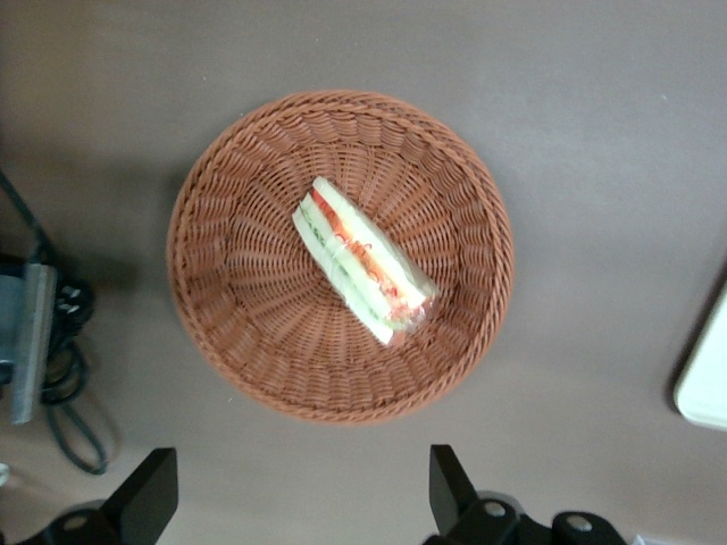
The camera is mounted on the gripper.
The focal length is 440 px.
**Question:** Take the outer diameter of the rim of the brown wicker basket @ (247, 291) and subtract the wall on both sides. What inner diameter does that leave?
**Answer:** 27 centimeters

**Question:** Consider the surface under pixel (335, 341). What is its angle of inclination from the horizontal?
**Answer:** 4 deg

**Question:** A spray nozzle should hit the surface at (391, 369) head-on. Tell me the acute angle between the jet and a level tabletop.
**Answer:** 36 deg

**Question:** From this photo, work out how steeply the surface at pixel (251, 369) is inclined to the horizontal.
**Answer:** 61 deg

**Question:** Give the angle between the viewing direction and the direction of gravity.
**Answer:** 16 deg

